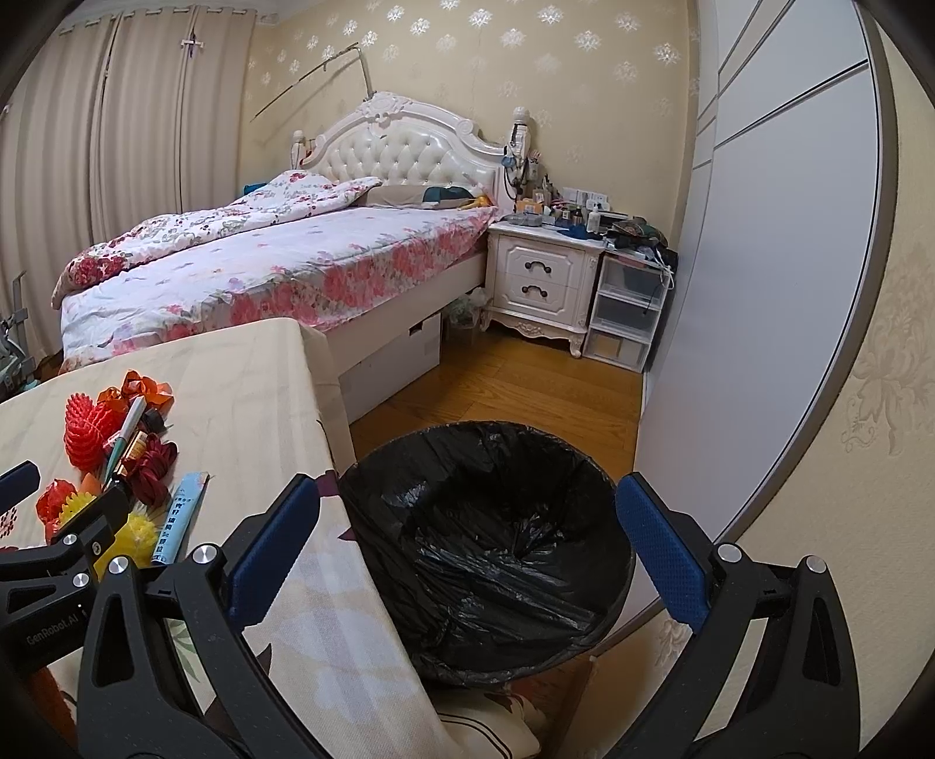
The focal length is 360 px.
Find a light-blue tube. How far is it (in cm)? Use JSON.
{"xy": [190, 491], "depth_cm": 18.4}
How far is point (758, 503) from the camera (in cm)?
25.8
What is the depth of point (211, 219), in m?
1.381
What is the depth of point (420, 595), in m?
0.276
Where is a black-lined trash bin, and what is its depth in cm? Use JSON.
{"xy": [498, 554], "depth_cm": 33.3}
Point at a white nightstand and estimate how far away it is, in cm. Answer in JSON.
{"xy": [540, 272], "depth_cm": 155.6}
